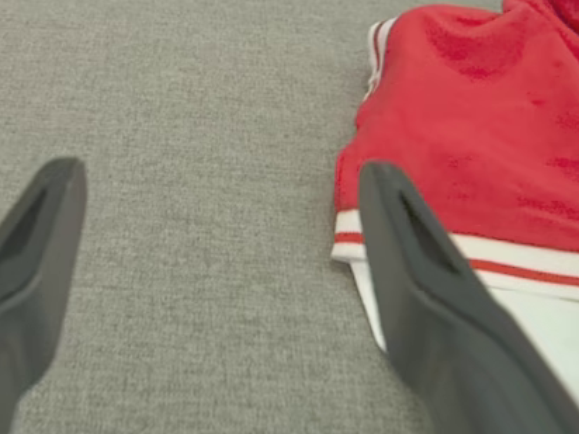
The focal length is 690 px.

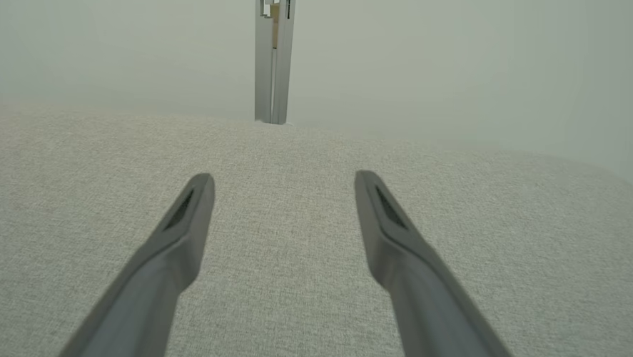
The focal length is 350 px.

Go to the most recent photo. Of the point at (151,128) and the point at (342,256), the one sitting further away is the point at (151,128).
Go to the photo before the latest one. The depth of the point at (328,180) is 24.8 centimetres.
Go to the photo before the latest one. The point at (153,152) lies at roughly 24.4 centimetres from the camera.
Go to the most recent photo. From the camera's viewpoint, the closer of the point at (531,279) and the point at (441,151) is the point at (531,279).
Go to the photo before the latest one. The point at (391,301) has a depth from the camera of 9.0 centimetres.
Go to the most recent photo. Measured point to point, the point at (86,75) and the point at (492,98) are 91.3 centimetres apart.
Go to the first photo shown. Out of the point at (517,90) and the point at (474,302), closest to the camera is the point at (474,302).
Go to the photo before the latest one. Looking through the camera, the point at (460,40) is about 26.6 centimetres away.
